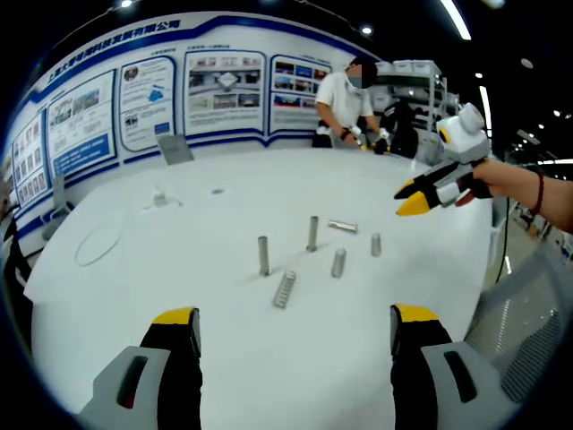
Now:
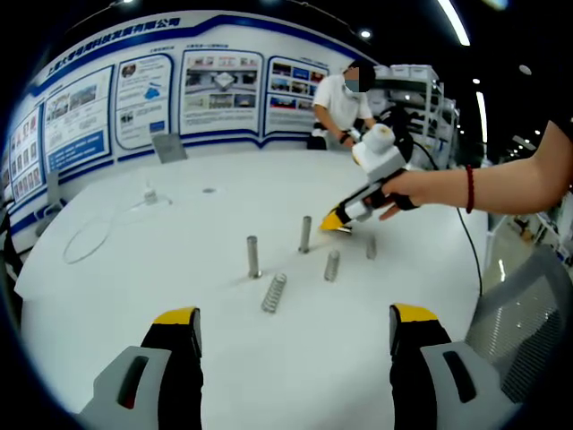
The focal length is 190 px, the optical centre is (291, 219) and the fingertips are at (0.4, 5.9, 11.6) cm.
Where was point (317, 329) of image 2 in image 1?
[324, 323]
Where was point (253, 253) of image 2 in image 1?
[264, 252]
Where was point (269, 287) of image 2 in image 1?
[280, 284]
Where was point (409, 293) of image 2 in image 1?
[413, 290]
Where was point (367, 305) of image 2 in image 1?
[371, 302]
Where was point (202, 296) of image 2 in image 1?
[211, 296]
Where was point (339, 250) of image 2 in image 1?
[345, 248]
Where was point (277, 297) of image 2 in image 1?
[287, 293]
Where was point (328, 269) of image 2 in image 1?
[334, 266]
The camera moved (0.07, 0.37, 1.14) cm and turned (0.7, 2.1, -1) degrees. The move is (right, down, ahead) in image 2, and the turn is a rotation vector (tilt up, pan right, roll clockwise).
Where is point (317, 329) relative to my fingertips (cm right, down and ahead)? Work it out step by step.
Match in image 1: (324, 323)
Lens distortion: too large to triangulate
Estimated depth ≈ 17.1 cm
Right of the camera ≈ 2.6 cm
Down from the camera ≈ 11.2 cm
From the fingertips = (right, down, depth) - fingertips = (2.6, 11.2, 17.1) - (0.4, 5.9, 11.6) = (2.2, 5.3, 5.5) cm
Is that point where the fingertips would close? no
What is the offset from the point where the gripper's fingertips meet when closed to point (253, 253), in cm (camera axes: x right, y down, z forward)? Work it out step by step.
Match in image 1: (264, 252)
Lens distortion: small
With the camera's turn undone = (264, 252) rotated by (-0.7, -2.1, 1) degrees = (256, 254)
Shift in x = 256 - 253 = 3 px, too small to triangulate
Estimated depth ≈ 21.2 cm
Right of the camera = (x - centre x) * depth / focal length = (253 - 291) * 21.2 / 190 = -4.2 cm
Down from the camera = (y - centre y) * depth / focal length = (253 - 219) * 21.2 / 190 = 3.8 cm
From the fingertips = (right, down, depth) - fingertips = (-4.2, 3.8, 21.2) - (0.4, 5.9, 11.6) = (-4.6, -2.1, 9.6) cm
Is that point where the fingertips would close? no
